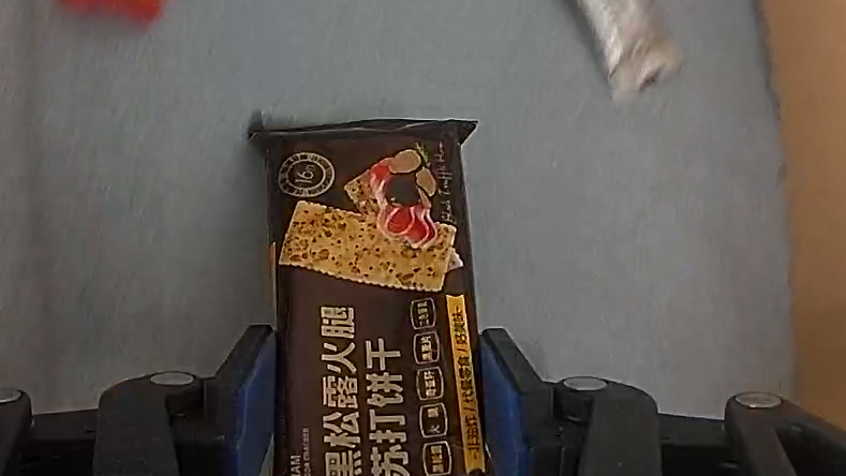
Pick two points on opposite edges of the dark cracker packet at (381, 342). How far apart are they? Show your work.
Actual size ≈ 3.6 cm
Opposite edges: (280, 346), (478, 340)
Apparent size = sqrt((478 - 280)^2 + (346 - 340)^2) = 198 px
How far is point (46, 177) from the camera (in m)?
0.178
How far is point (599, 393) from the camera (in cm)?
9.9
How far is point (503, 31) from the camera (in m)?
0.249
